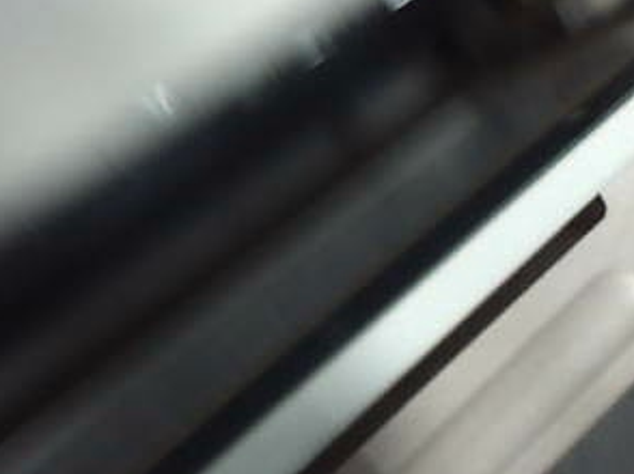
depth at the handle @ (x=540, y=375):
11.9 cm
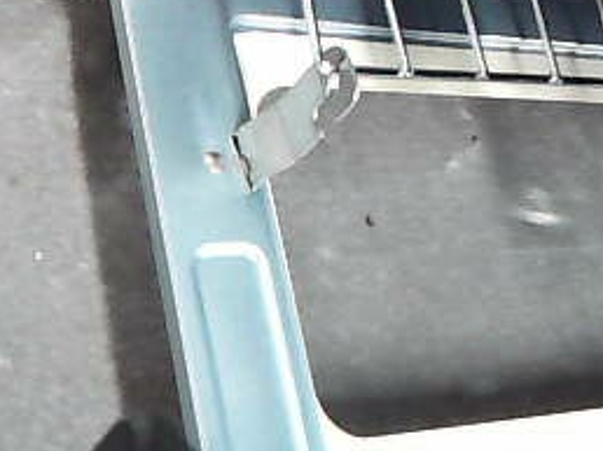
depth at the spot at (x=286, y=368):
23.9 cm
